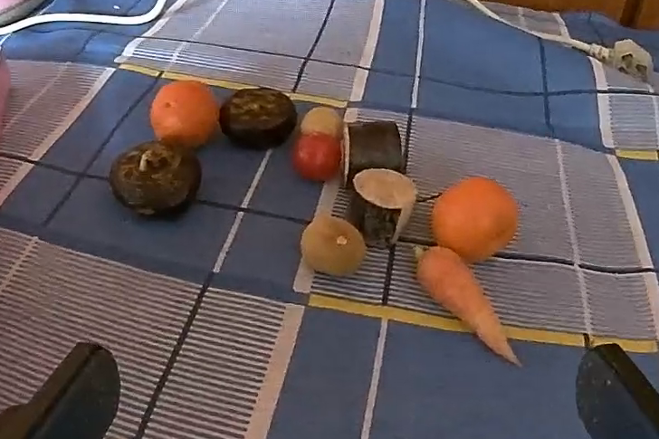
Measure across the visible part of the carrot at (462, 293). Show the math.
Physical size ≈ 5.4 cm
Opposite edges: (418, 249), (507, 338)
Apparent size = sqrt((507 - 418)^2 + (338 - 249)^2) = 126 px
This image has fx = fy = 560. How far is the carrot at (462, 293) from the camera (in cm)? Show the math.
Distance from the camera = focal length * physical size / apparent size = 560 * 5.4 / 126 = 24.0 cm
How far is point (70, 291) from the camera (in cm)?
22.1
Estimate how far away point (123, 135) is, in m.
0.308
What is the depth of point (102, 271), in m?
0.233
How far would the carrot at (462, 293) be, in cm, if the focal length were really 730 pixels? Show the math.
Distance from the camera = focal length * physical size / apparent size = 730 * 5.4 / 126 = 31.3 cm
